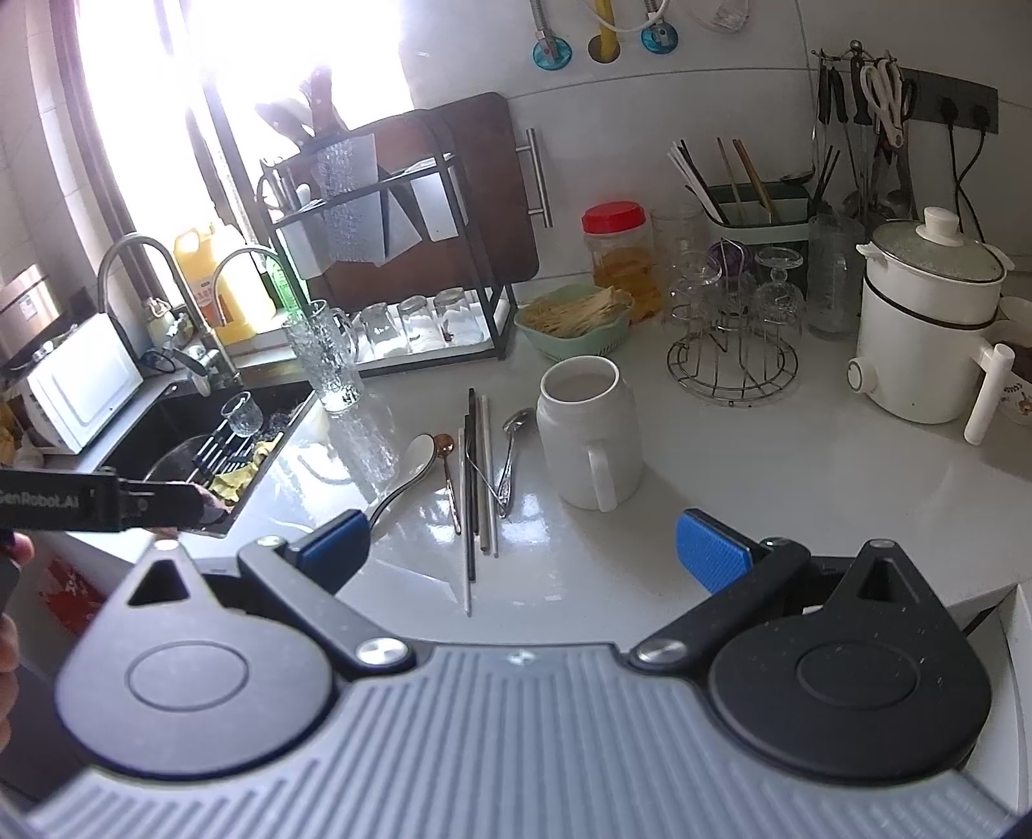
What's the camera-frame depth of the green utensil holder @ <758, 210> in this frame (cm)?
Around 56.5 cm.

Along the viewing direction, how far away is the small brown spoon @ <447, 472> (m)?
The small brown spoon @ <447, 472> sits about 0.517 m away.

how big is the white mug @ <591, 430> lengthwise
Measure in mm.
I'd say 136 mm.

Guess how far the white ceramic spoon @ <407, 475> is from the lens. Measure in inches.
Estimated at 20.5 in.

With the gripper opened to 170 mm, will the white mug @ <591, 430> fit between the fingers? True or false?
true

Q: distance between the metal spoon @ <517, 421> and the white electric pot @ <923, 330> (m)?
Around 0.457 m.

